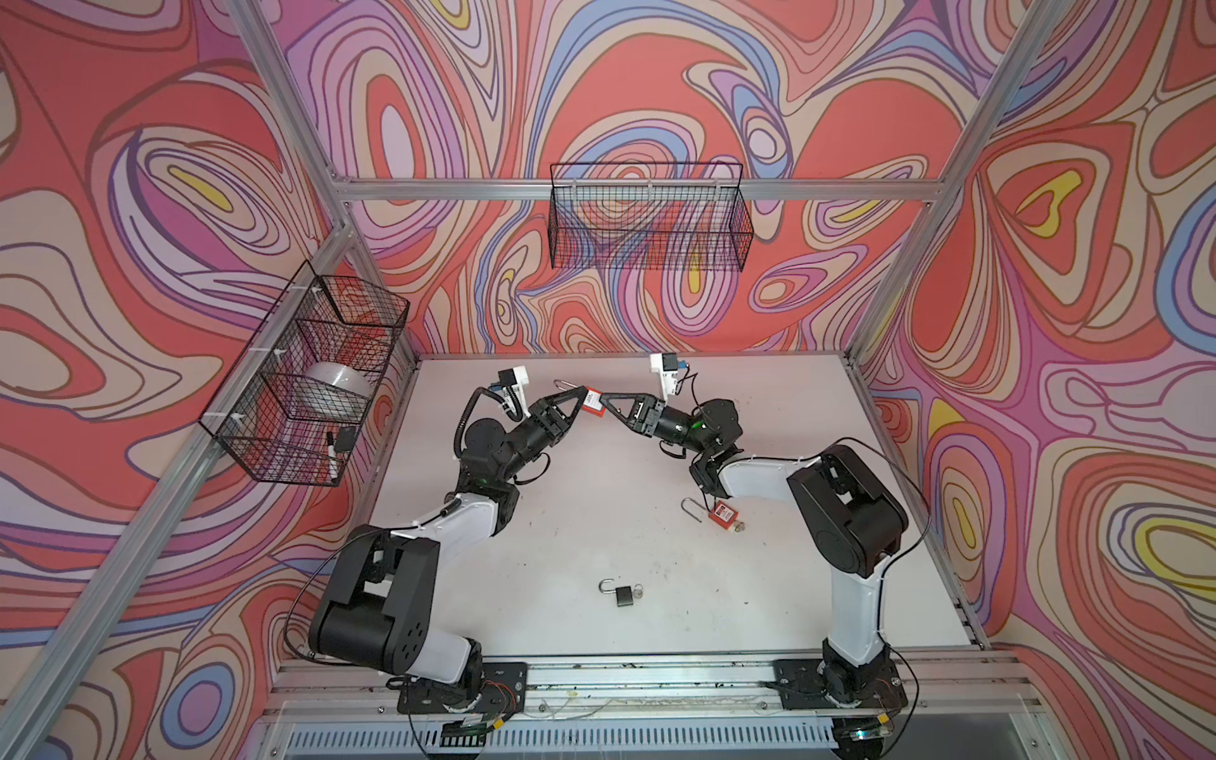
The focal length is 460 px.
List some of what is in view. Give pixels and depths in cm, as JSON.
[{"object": "white tape roll", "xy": [327, 386], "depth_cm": 70.3}, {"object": "small black padlock", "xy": [625, 596], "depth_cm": 83.1}]
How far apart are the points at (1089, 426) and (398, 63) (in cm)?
119.9
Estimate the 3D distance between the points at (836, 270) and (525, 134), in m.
0.76
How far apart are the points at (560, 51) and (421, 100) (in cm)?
26.1
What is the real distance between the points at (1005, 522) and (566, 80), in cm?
107.8
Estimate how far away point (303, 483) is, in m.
0.69
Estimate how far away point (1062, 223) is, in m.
0.70
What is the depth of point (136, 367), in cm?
54.3
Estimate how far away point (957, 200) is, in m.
0.92
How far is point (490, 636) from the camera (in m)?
0.83
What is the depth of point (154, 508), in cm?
54.9
